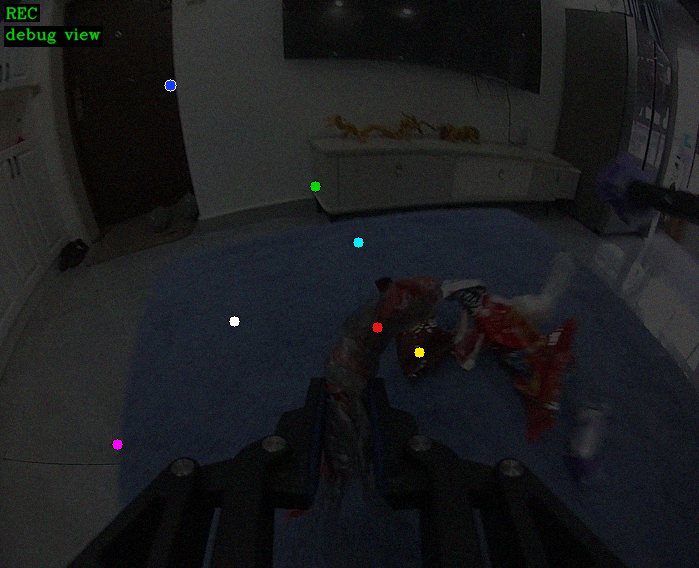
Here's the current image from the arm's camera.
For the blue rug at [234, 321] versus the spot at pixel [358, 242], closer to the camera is the blue rug at [234, 321].
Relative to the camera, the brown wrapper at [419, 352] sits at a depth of 21.0 cm.
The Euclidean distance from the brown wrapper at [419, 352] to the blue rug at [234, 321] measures 16.8 cm.
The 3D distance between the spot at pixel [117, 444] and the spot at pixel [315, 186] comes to 133.6 cm.
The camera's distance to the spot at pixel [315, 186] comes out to 141.0 cm.
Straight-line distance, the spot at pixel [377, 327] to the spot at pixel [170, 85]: 209.1 cm.
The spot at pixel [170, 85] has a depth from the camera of 131.9 cm.
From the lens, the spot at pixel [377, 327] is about 10.9 cm away.
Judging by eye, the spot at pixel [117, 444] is 54.3 cm from the camera.
